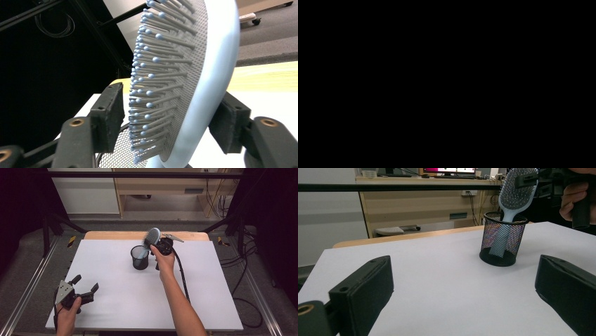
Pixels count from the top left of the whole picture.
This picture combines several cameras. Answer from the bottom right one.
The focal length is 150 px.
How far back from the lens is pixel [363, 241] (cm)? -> 45.4
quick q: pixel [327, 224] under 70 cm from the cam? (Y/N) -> N
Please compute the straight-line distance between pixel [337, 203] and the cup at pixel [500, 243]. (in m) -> 1.286
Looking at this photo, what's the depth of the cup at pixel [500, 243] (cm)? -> 30.0
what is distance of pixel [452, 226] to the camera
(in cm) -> 235.0
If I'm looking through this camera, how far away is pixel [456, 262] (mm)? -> 329
